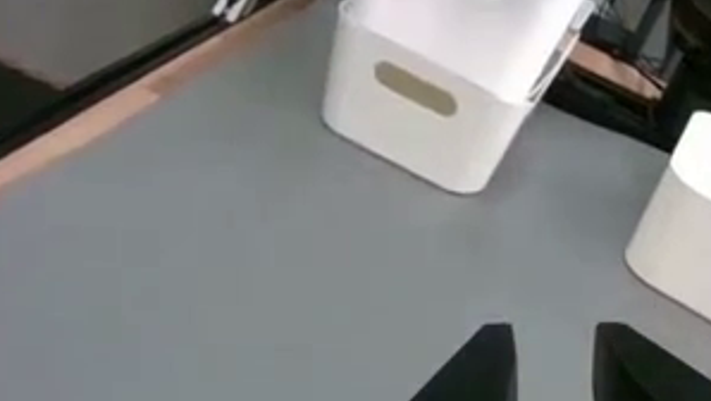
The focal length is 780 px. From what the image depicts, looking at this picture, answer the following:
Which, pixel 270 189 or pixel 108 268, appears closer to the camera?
pixel 108 268

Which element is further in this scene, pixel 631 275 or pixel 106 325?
pixel 631 275

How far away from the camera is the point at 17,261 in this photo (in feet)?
1.254

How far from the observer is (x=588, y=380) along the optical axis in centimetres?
41.3

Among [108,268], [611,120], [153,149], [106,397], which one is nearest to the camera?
[106,397]

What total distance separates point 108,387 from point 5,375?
38 millimetres

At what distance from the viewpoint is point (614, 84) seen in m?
0.698

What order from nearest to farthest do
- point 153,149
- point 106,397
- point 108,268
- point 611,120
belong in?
point 106,397
point 108,268
point 153,149
point 611,120

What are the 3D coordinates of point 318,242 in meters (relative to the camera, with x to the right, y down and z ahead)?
(-0.019, 0.024, 0.446)

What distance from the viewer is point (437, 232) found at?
0.482 meters

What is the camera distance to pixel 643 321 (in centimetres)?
46.6

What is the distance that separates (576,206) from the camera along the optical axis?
55.1cm

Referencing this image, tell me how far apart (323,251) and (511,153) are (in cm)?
20.6

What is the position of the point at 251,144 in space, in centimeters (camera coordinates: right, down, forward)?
(-6.1, -3.4, 50.2)

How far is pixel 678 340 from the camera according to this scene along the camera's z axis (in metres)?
0.460

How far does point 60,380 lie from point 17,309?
0.043 meters

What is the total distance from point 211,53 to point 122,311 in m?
0.252

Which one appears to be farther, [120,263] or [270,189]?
[270,189]

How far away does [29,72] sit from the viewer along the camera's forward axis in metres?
1.939

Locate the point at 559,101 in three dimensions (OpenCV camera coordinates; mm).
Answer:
(180, -87, 668)

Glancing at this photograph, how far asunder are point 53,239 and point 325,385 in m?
0.146

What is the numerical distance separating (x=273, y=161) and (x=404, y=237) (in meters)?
0.094

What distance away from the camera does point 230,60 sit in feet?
1.879
